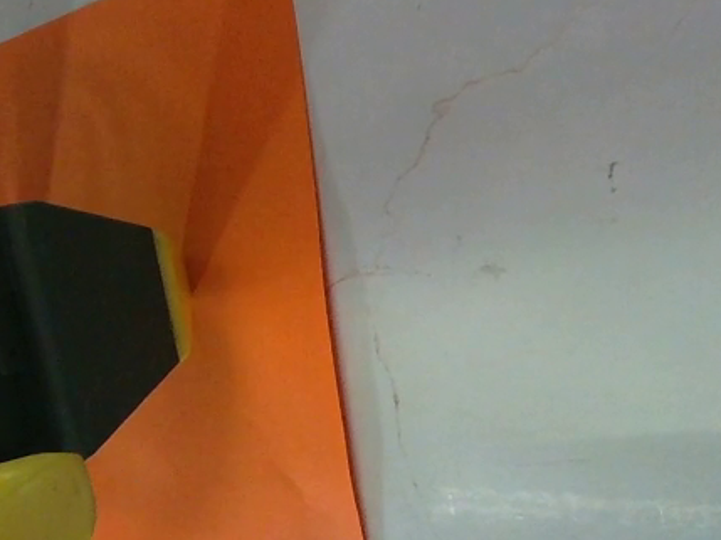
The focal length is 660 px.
[request] The creased bright orange paper sheet seen at 150,106 closer than 7 centimetres to the fingertips?
[reply] nope
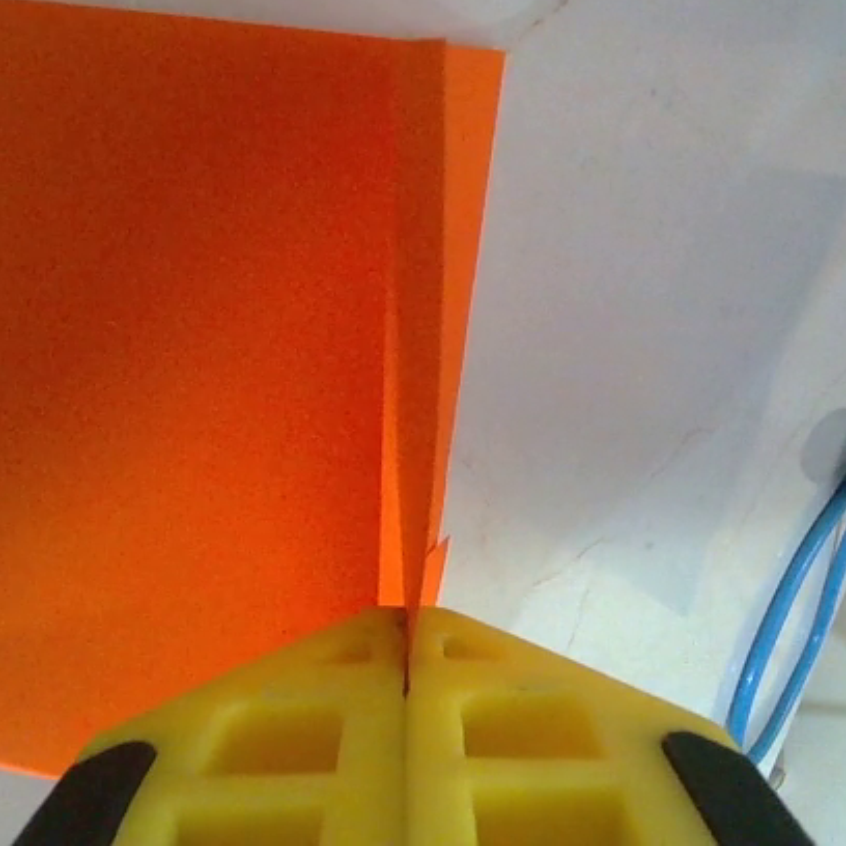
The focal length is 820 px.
[request] The orange paper sheet seen at 193,233 closer than 2.8 centimetres to the fingertips?
[reply] nope
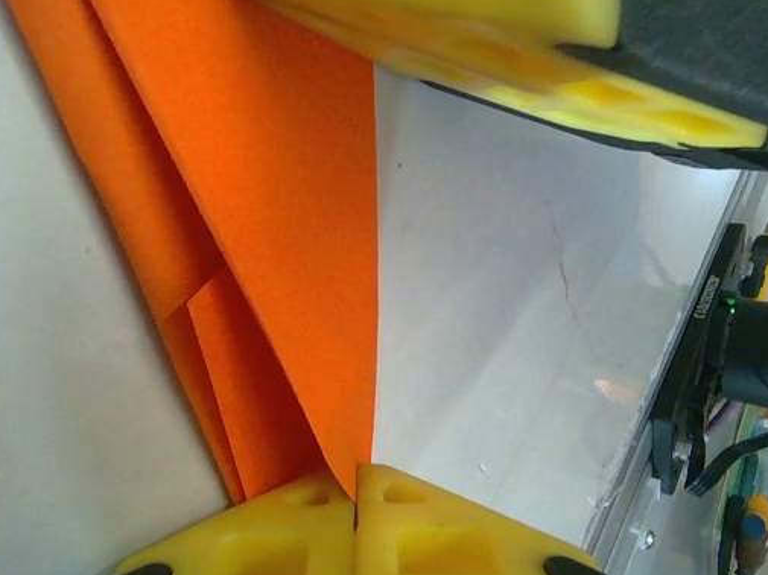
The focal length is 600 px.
[request] The bright orange paper sheet seen at 219,123 closer than 2.6 centimetres to the fingertips?
[reply] nope
